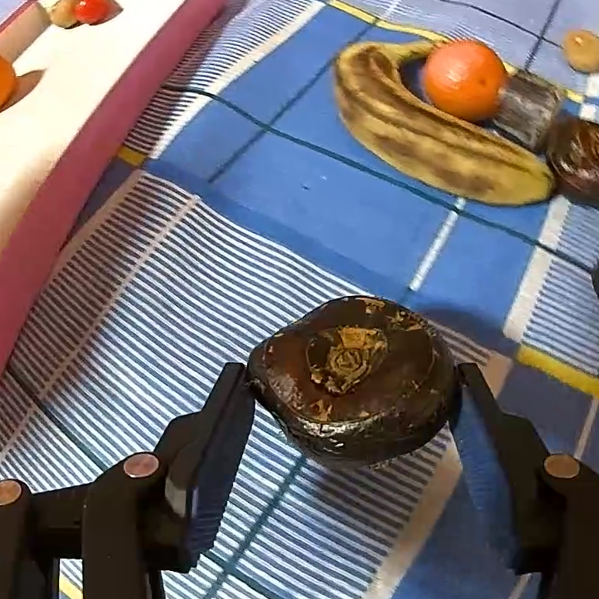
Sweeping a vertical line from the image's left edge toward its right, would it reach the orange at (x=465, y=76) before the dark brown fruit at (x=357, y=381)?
no
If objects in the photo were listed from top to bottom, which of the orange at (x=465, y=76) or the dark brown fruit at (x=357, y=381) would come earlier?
the orange
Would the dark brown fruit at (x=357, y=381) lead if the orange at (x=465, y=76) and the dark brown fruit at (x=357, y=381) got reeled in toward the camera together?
yes
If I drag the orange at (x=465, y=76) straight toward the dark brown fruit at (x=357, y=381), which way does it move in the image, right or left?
left
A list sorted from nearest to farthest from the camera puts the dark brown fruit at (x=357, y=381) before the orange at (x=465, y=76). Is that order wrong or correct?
correct
